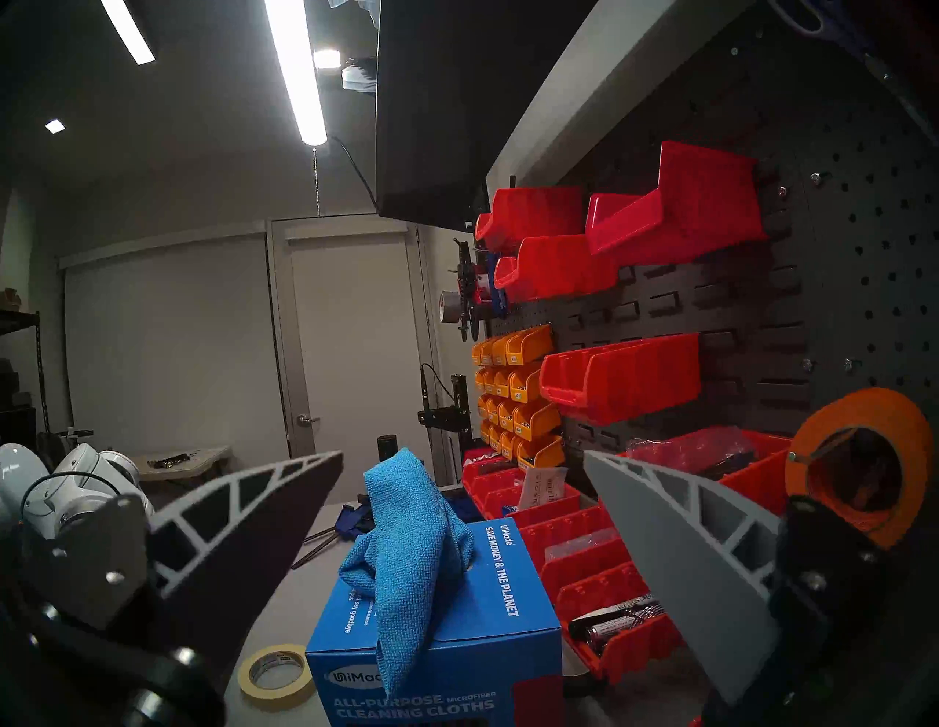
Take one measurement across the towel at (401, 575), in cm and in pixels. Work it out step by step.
True span ≈ 14.4 cm
Edges: (378, 667), (428, 476)
Span in the image = √((428 − 378)² + (667 − 476)²) = 197 px
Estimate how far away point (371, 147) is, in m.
2.52
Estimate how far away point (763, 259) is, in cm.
28.9
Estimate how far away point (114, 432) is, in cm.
215.2
